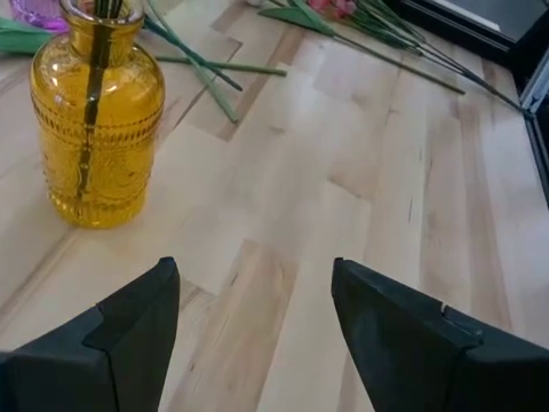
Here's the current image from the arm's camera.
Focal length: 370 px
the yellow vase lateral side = Left.
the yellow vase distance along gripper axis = 8.0 cm.
